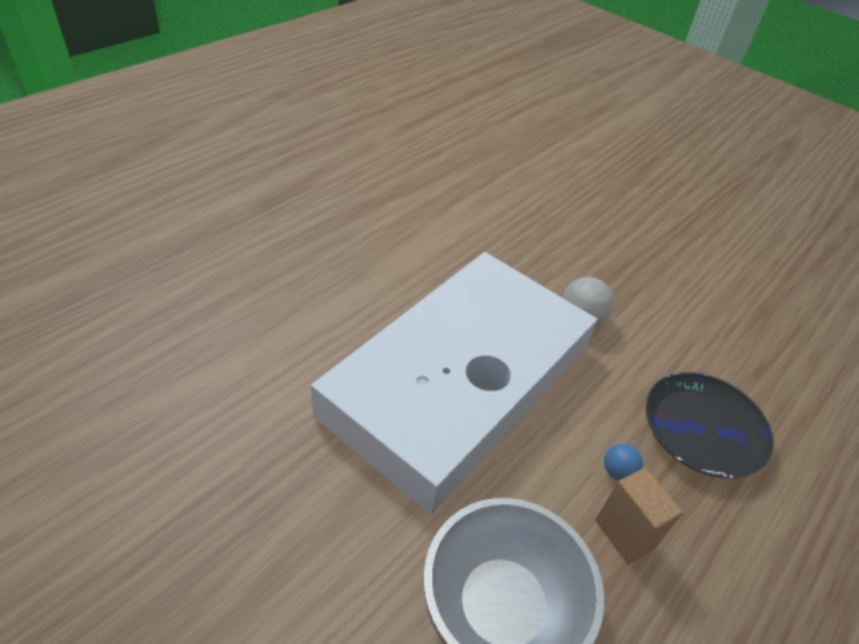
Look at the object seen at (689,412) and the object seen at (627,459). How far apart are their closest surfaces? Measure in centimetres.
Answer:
2.2
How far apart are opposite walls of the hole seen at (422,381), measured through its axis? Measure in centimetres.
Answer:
0.9
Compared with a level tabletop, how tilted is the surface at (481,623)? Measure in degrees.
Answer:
0
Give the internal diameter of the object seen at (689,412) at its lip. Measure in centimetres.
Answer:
9.1
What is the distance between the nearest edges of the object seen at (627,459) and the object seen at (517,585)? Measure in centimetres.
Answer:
6.7
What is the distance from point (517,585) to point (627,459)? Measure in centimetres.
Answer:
11.4
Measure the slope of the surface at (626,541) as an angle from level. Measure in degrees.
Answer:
90
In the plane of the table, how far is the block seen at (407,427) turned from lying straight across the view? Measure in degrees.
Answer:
50
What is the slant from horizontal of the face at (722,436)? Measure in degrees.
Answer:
0
